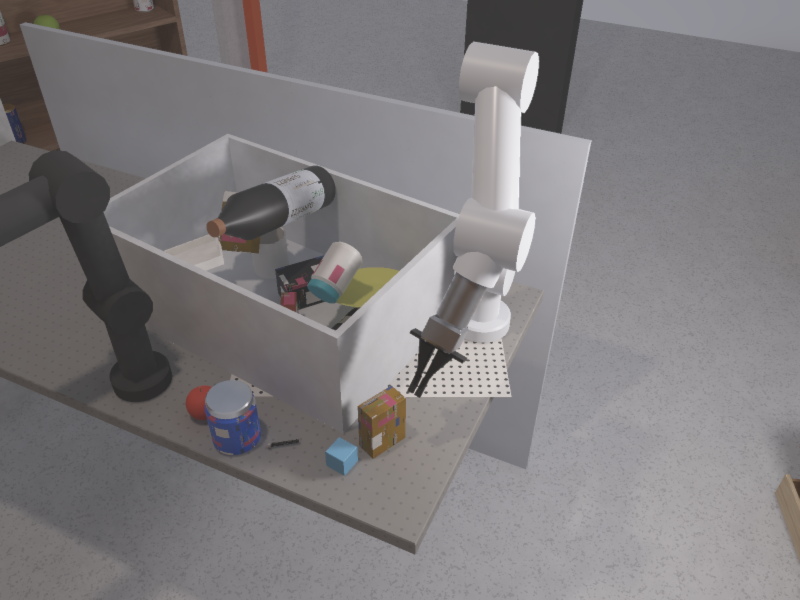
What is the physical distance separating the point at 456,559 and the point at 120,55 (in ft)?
5.216

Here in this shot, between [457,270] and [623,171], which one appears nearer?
[457,270]

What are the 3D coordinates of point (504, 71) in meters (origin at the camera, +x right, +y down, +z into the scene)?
(0.149, -0.326, 1.031)

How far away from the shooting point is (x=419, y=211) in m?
1.385

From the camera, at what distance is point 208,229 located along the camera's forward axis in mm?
1251

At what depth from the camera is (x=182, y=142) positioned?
6.446 ft

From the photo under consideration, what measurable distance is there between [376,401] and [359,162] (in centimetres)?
77.5

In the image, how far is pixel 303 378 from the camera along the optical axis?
3.939 ft

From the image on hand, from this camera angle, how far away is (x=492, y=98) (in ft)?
3.415

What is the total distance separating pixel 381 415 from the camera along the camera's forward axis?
1.134m

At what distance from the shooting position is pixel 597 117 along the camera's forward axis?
396.7 centimetres

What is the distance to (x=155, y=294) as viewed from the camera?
4.357ft

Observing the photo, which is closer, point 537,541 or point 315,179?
point 315,179

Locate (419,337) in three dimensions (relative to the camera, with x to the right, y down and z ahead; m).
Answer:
(0.030, 0.057, 1.093)

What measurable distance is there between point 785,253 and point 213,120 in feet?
7.833

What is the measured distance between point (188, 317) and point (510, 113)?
67.4 centimetres

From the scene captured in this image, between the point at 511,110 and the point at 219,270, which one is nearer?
the point at 511,110

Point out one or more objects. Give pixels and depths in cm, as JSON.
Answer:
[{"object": "jar", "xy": [232, 417], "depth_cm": 113.0}, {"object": "block", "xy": [341, 456], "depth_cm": 114.4}]
